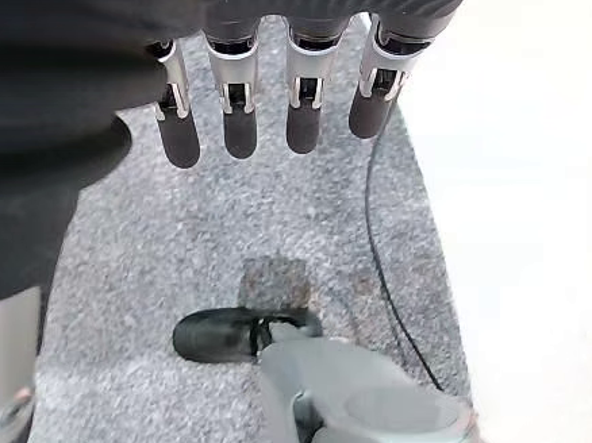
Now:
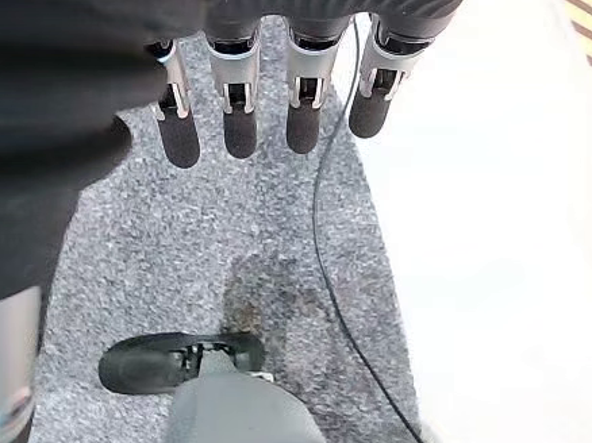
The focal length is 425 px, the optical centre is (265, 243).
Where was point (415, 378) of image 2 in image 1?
[466, 355]
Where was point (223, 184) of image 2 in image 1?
[281, 169]
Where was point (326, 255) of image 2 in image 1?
[379, 237]
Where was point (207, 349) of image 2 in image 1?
[272, 321]
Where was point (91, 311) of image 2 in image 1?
[163, 286]
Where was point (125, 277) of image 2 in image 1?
[193, 255]
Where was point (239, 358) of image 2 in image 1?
[302, 330]
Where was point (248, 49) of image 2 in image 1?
on the gripper
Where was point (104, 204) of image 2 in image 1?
[173, 189]
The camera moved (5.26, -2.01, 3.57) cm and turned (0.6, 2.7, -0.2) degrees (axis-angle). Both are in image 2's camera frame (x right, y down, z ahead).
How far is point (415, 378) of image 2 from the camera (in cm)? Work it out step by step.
In image 1: (466, 355)
Lens distortion: small
With the camera's turn undone = (466, 355) rotated by (-0.6, -2.7, 0.2) degrees = (442, 358)
Shift in x = 442 - 415 = 27 px
Pixels from centre = 442 - 265 = 177 px
Depth = (focal length * move right - pixels from centre * move ahead) / shift = (425 * 5.26 - 177 * 3.57) / 27 = (2235.5 - 631.89) / 27 = 1603.61 / 27 = 59.4 cm
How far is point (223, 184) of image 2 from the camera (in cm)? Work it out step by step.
In image 1: (281, 169)
Lens distortion: small
With the camera's turn undone = (281, 169) rotated by (-0.6, -2.7, 0.2) degrees = (261, 174)
Shift in x = 261 - 223 = 38 px
Pixels from centre = 261 - 265 = -4 px
Depth = (focal length * move right - pixels from centre * move ahead) / shift = (425 * 5.26 - (-4) * 3.57) / 38 = (2235.5 - (-14.28)) / 38 = 2249.78 / 38 = 59.2 cm
